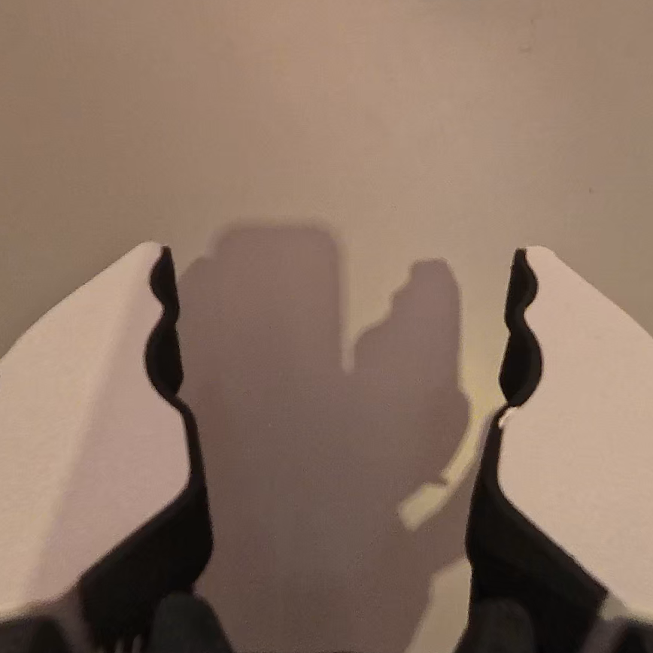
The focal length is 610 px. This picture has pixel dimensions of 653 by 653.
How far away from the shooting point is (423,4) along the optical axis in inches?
9.08

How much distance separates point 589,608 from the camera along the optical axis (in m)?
0.063

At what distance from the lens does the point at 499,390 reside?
221 millimetres

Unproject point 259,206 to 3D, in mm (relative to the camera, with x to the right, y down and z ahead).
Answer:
(-25, -47, 233)

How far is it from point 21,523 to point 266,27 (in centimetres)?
21.8

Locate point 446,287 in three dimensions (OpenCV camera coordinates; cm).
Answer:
(4.6, -1.6, 22.5)

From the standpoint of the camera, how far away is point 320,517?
0.741 feet

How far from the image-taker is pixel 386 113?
0.230m

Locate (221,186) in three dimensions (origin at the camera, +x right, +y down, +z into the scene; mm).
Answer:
(-40, -55, 235)

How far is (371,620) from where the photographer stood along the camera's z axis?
223 millimetres

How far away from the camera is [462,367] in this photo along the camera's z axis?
0.734 feet

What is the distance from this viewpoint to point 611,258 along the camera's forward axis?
220mm

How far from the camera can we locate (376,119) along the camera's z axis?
0.230 metres
